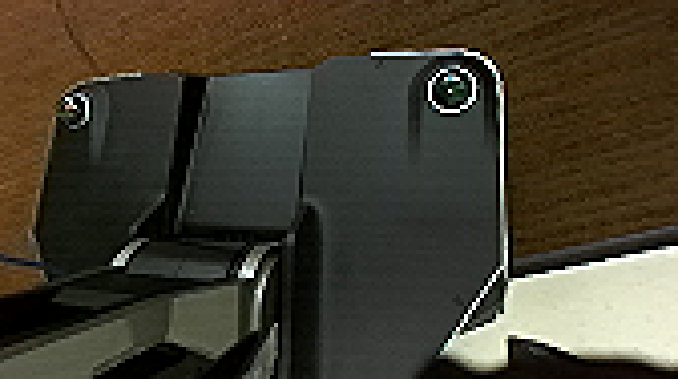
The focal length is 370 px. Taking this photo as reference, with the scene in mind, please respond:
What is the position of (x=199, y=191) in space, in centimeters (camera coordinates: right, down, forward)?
(-18.9, 0.3, 49.7)

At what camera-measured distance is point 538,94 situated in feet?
2.006

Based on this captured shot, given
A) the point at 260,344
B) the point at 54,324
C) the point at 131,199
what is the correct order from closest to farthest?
1. the point at 54,324
2. the point at 260,344
3. the point at 131,199

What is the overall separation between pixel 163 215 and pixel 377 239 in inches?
11.24

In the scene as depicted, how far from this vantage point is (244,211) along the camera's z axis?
0.482m

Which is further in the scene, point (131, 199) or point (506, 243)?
point (131, 199)

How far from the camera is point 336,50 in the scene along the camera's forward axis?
0.687m

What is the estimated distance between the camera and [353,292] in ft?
1.312

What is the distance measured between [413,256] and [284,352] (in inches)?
6.56

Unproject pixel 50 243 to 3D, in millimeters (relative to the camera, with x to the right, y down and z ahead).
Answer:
(-417, 79, 527)

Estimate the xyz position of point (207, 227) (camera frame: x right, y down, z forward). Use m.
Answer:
(-0.173, 0.051, 0.485)

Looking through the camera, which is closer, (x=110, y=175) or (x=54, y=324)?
(x=54, y=324)

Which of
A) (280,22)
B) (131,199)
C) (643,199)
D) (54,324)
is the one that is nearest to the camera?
(54,324)

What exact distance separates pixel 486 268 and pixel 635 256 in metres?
0.390

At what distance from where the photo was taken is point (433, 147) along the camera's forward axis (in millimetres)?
401

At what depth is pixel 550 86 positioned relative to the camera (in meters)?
0.607

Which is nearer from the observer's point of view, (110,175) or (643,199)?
(110,175)

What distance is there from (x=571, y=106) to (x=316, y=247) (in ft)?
1.620

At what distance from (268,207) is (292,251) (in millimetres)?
87

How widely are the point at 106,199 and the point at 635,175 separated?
799 millimetres

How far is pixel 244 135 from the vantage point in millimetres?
493

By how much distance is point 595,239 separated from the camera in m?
0.597

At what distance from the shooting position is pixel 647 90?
1.877 feet
